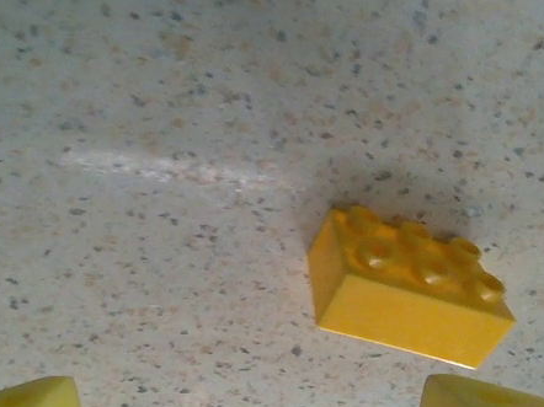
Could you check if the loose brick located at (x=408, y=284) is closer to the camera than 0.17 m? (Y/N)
Y
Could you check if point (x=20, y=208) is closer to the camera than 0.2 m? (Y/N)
Y
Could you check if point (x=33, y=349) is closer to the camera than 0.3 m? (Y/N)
Y
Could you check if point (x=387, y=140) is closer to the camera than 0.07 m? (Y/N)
N
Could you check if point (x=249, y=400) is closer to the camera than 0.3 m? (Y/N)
Y
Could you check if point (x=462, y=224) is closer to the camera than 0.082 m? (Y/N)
N
